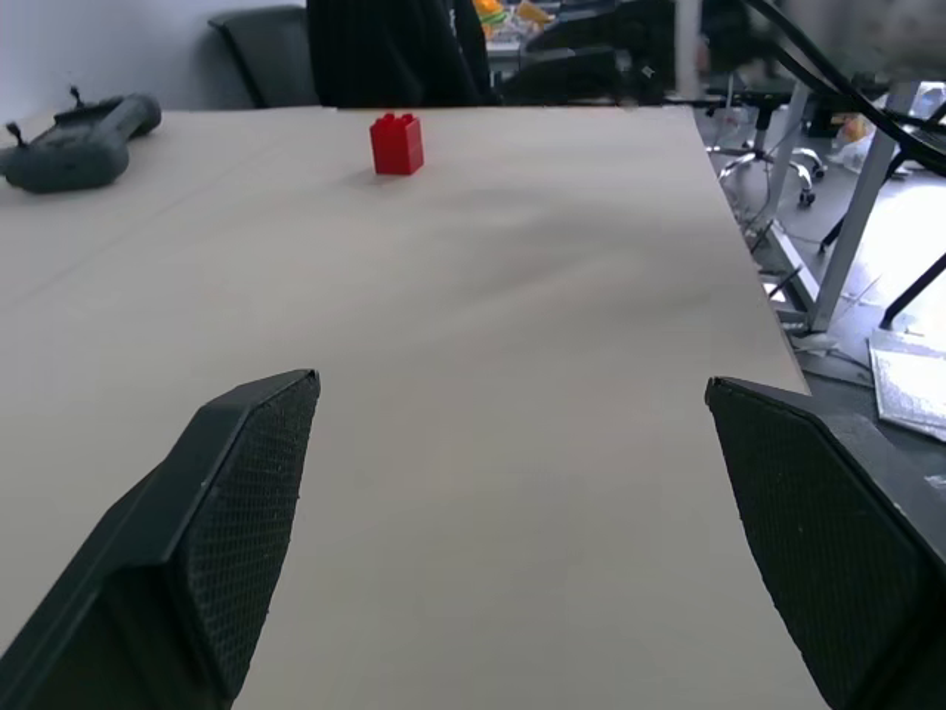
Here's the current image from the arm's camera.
From the image, the width of the red cube is estimated at 40 millimeters.
In this image, the depth of the red cube is roughly 479 millimeters.
